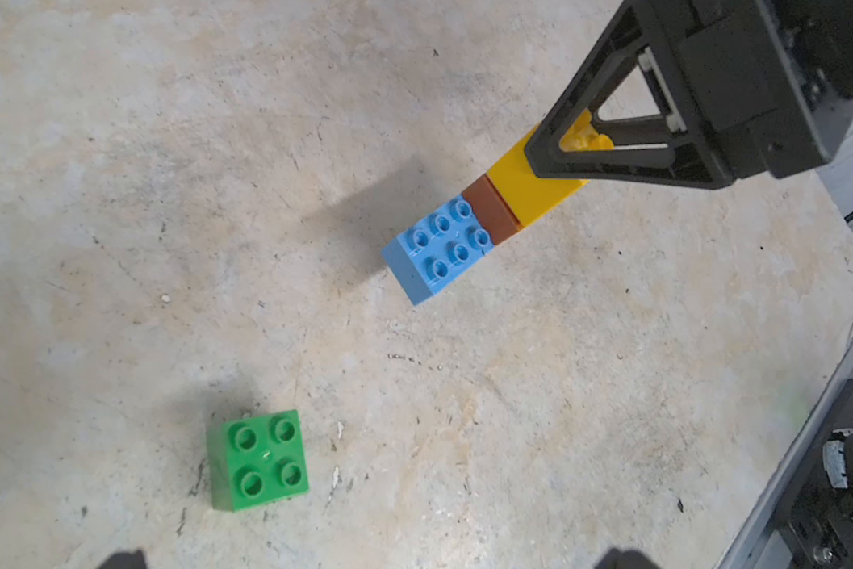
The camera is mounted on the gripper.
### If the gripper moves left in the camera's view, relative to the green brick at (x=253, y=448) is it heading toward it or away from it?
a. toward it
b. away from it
a

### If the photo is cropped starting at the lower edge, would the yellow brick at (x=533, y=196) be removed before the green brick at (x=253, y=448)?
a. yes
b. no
b

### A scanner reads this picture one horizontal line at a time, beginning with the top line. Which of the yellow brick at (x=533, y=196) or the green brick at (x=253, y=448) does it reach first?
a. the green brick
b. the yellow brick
b

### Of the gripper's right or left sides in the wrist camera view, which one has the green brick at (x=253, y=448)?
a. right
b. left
b

